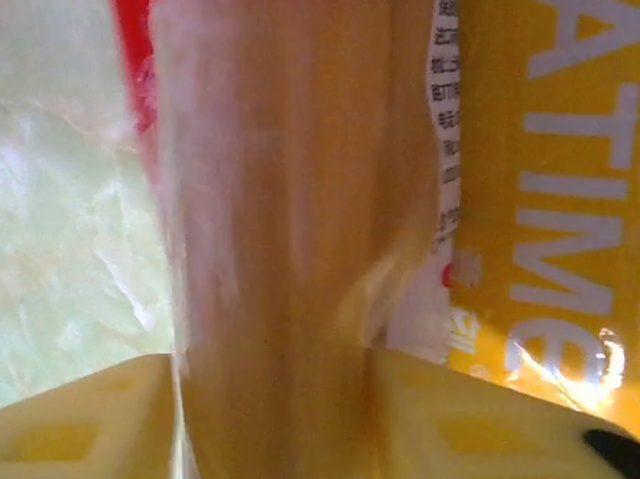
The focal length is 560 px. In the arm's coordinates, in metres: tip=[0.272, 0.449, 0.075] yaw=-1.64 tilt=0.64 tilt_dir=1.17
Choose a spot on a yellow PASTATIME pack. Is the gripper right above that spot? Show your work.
Yellow PASTATIME pack: pixel (585, 290)
Spot straight below the gripper: (267, 378)
Error right in the image ≈ 0.041 m
Error up in the image ≈ 0.013 m
Image right, in the arm's axes = (cos(yaw), sin(yaw)) = (cos(-1.64), sin(-1.64)) = (-0.069, -0.998)
Image up, in the arm's axes = (-sin(yaw), cos(yaw)) = (0.998, -0.069)
Move = error right * image right + error up * image up = 0.041 * (-0.069, -0.998) + 0.013 * (0.998, -0.069) = (0.010, -0.042) m
Target = tip + move = (0.272, 0.449) + (0.010, -0.042) = (0.282, 0.407) m
Distance to move = sqrt(0.010^2 + (-0.042)^2) = 0.043 m
Lined up (within 0.02 m)? 0.043 >= 0.02, so no
